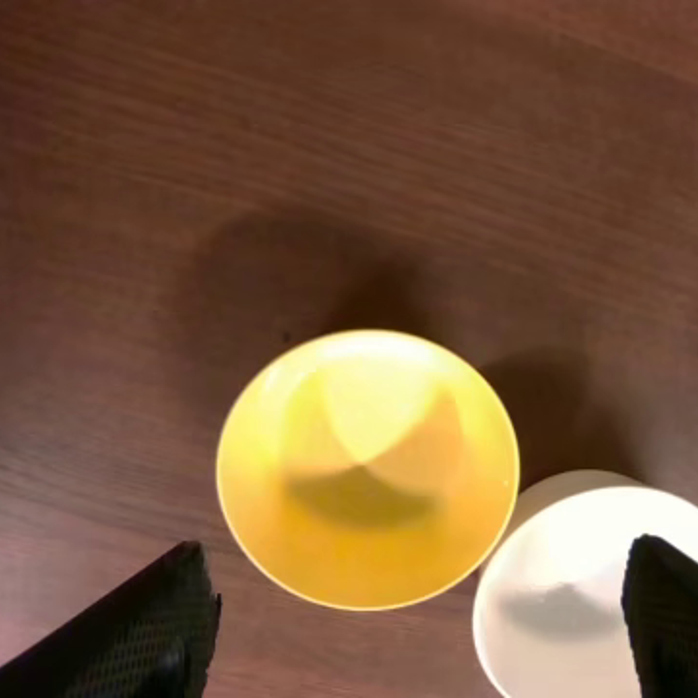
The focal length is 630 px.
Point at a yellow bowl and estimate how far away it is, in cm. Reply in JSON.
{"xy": [371, 456], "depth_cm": 29.7}
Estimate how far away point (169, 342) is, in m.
0.281
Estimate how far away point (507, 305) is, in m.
0.289
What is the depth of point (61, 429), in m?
0.286
